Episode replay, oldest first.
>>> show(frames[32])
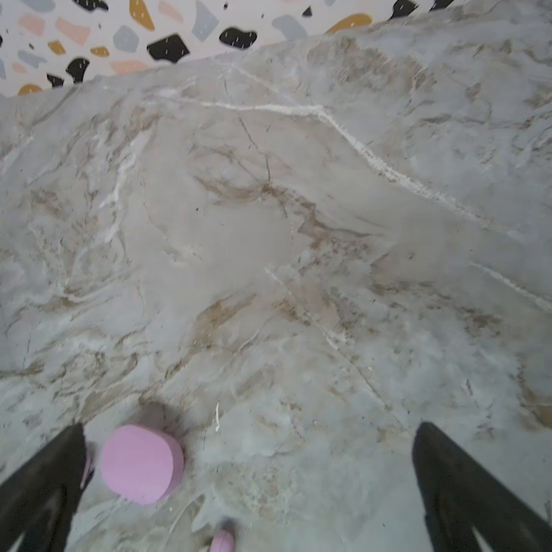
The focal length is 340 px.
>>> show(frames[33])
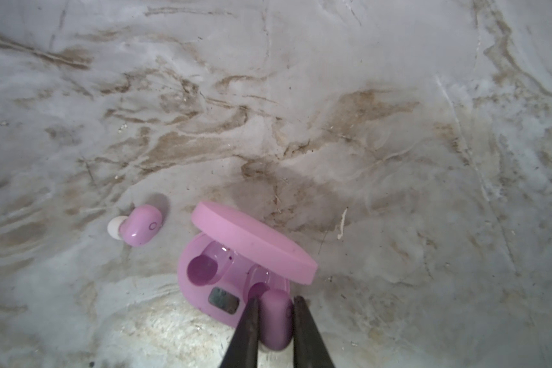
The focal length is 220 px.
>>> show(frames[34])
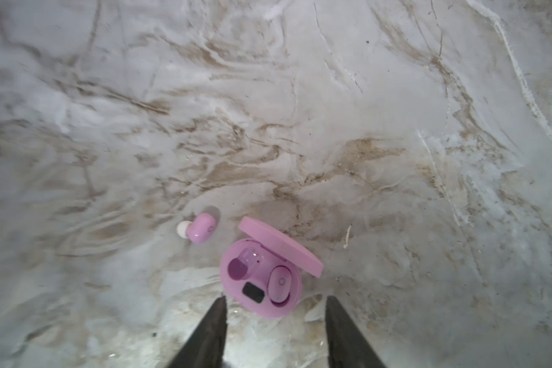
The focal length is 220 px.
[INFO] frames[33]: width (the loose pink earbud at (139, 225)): 1.7 cm
